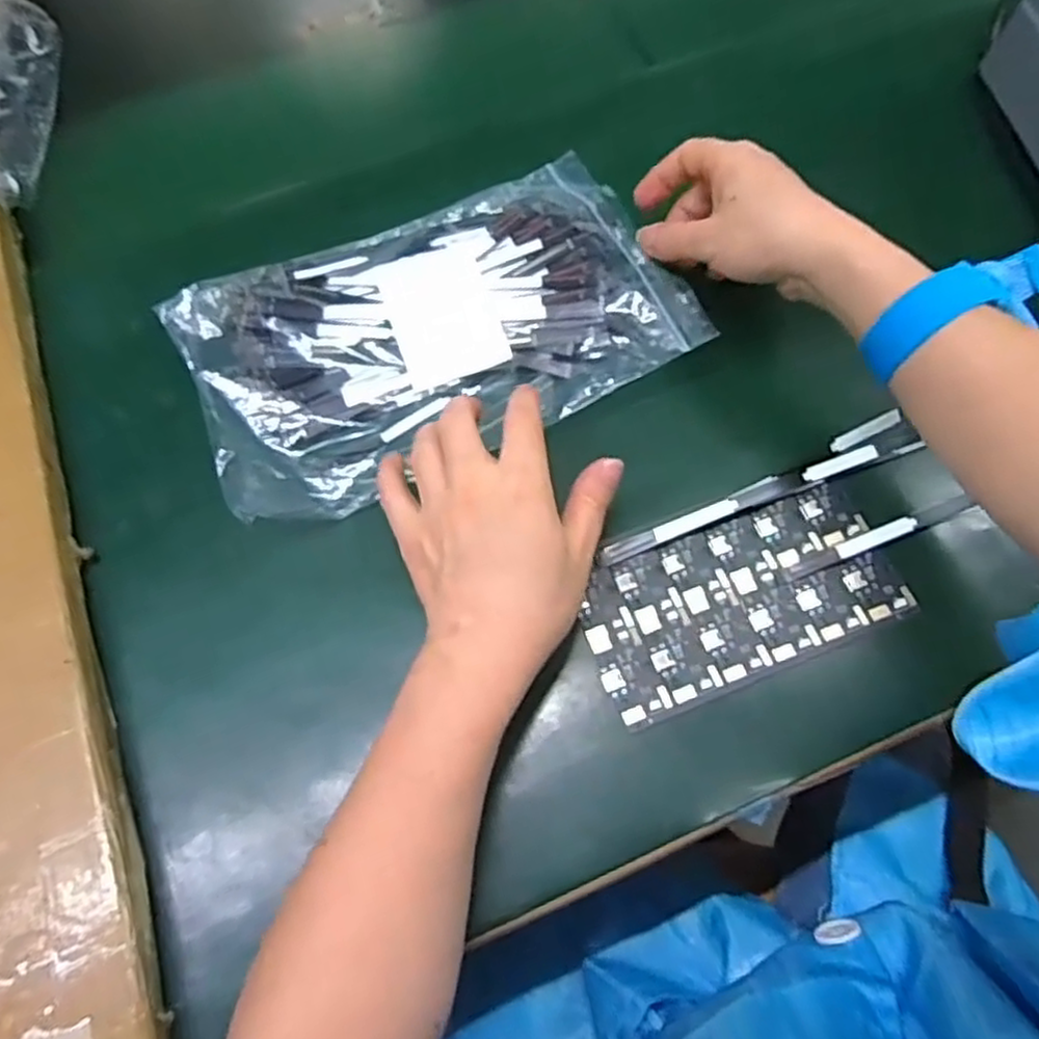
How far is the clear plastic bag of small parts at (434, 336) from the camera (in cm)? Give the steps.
Edge pixels: (214, 469), (693, 292)
Physical span ~ 24.6 cm
Apparent span = sqrt((693 - 214)**2 + (469 - 292)**2) = 511 px
Focal length ~ 740 px
Depth = focal length * physical span / apparent span = 740 * 24.6 / 511 = 35.6 cm
